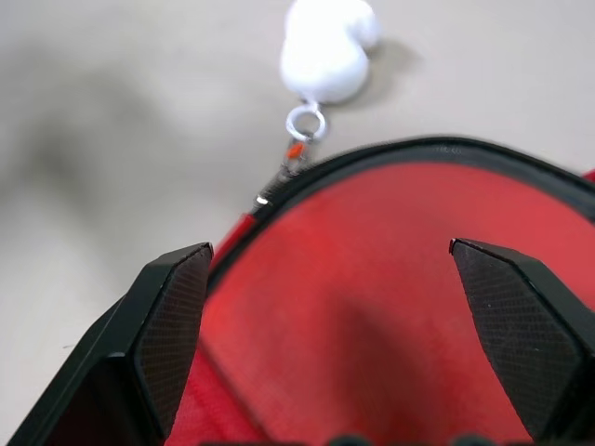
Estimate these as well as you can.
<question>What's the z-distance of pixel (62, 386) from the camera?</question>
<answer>About 5.4 centimeters from the camera.</answer>
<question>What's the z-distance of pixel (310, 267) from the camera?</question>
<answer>About 14.6 centimeters from the camera.</answer>
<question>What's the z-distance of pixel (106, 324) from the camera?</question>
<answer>About 6.3 centimeters from the camera.</answer>
